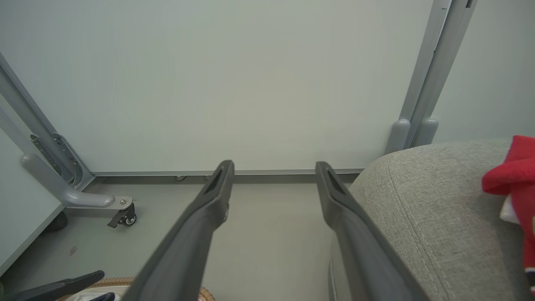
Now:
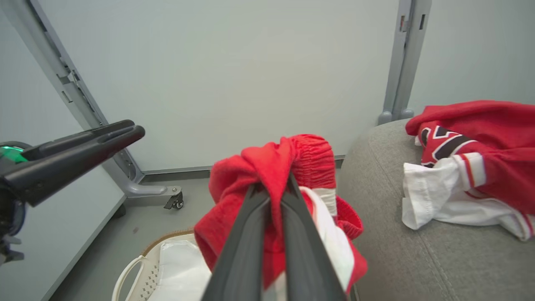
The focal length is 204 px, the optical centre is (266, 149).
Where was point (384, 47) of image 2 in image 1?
[413, 31]
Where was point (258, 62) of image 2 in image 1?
[233, 40]
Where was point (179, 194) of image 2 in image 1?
[130, 207]
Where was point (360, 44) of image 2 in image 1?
[380, 23]
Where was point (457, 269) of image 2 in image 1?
out of view
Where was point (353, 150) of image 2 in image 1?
[366, 189]
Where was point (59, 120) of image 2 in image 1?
out of view
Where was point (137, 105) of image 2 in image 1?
[73, 91]
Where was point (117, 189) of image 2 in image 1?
[51, 198]
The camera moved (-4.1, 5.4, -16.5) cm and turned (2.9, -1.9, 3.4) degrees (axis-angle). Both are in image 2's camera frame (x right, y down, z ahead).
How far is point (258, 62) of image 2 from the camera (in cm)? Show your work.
Match in image 1: (233, 40)
Lens distortion: small
With the camera's turn undone = (233, 40) rotated by (-2.9, 1.9, -3.4) degrees = (235, 55)
Disparity in x = 235 - 258 = -23 px
Pixels from centre = 235 - 266 = -31 px
Depth = (focal length × move right - pixels from centre × move ahead) / disparity = (204 × (-4.1) - (-31) × (-16.5)) / (-23) = (-836.4 - 511.5) / (-23) = -1347.9 / (-23) = 58.6 cm
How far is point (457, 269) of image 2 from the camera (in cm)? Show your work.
Match in image 1: out of view, so can't triangulate
Depth ≈ 18.0 cm
